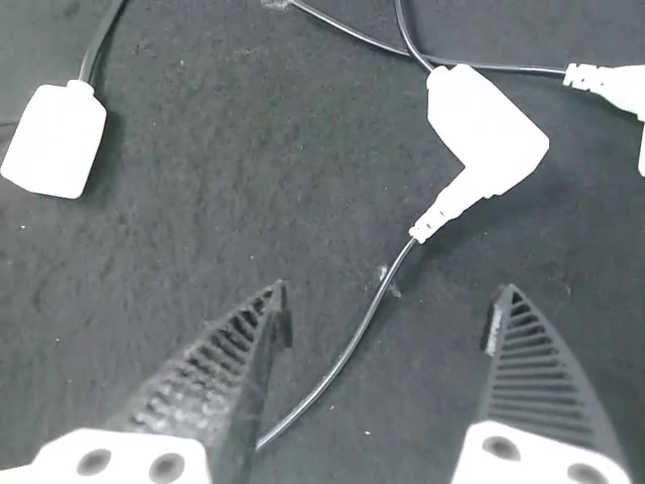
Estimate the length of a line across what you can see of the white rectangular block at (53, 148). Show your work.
Actual span ≈ 6.0 cm
Opposite edges: (35, 193), (81, 82)
Span in pixels = √((81 - 35)² + (193 - 82)²) = 120 px
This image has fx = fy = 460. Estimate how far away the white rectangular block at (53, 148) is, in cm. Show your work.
Depth = focal length · actual span / span in pixels = 460 · 6.0 / 120 = 23.0 cm
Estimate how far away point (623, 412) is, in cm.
17.3
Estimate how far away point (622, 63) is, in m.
0.202
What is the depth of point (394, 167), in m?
0.205
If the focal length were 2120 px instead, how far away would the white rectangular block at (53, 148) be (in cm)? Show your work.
Depth = focal length · actual span / span in pixels = 2120 · 6.0 / 120 = 106.0 cm
